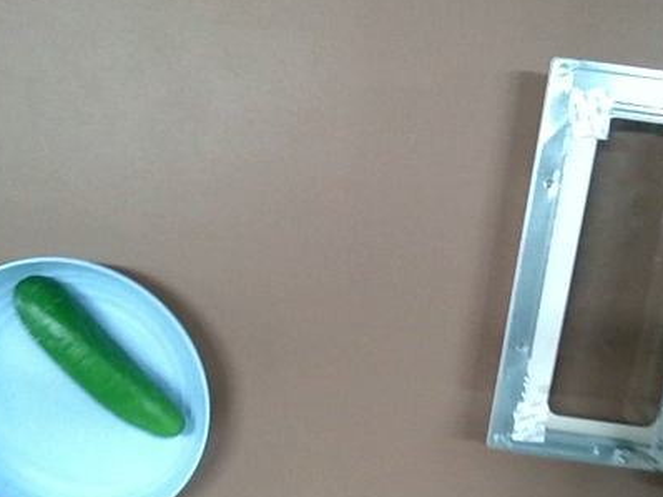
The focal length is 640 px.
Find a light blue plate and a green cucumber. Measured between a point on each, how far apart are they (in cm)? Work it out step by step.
Light blue plate: pixel (29, 439), depth ≈ 53.0 cm
Green cucumber: pixel (62, 326), depth ≈ 47.7 cm
Difference across the image ≈ 11.1 cm
Depth difference = 53.0 − 47.7 = 5.3 cm
Straight-line distance = √(difference across the image² + depth difference²) = √(11.1² + 5.3²) = 12.3 cm
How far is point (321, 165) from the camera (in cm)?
49.0
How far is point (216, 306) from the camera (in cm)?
51.4
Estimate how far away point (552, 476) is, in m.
0.54
